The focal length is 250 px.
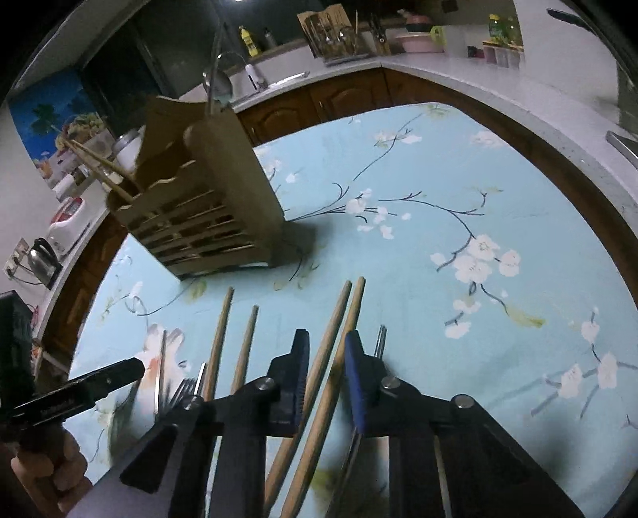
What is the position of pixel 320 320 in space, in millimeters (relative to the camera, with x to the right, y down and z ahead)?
(-2, 32, 168)

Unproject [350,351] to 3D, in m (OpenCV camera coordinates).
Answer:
(0.012, 0.035, 0.107)

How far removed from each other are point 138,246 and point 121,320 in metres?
0.20

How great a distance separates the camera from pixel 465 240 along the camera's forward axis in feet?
0.55

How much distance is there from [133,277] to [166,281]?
0.13 m

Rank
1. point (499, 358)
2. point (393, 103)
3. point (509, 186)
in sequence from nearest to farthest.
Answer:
point (499, 358) < point (509, 186) < point (393, 103)

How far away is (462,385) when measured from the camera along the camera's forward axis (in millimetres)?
111

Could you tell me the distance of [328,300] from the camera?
0.576 feet

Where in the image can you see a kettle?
(41, 257)

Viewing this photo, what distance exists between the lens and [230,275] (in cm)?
22.9

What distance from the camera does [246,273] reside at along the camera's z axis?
8.79 inches

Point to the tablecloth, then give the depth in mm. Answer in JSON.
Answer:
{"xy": [458, 207], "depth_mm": 188}

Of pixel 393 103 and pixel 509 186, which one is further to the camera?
pixel 393 103

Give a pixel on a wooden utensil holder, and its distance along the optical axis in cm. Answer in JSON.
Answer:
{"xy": [203, 207], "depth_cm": 16.8}

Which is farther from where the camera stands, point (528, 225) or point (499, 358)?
point (528, 225)

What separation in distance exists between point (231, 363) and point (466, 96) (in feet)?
1.80

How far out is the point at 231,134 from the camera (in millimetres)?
159

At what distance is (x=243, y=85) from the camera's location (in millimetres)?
1214

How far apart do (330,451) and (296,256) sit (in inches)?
6.14

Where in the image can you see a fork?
[184, 392]

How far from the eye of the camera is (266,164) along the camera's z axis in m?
0.37
